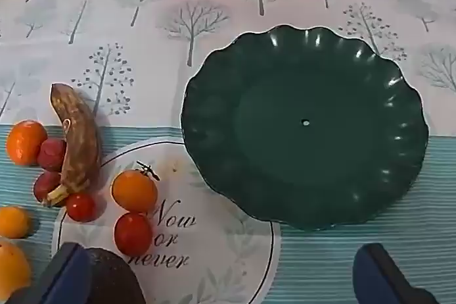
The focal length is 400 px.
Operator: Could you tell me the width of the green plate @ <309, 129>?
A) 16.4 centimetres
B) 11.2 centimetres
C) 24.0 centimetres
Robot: C)
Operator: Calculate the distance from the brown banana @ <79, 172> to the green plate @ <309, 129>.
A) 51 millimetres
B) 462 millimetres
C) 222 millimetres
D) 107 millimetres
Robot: C)
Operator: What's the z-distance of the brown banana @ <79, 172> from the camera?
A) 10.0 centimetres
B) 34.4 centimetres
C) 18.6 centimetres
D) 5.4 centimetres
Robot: B)
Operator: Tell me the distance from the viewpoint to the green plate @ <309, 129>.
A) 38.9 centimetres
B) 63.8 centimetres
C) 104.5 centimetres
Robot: A)
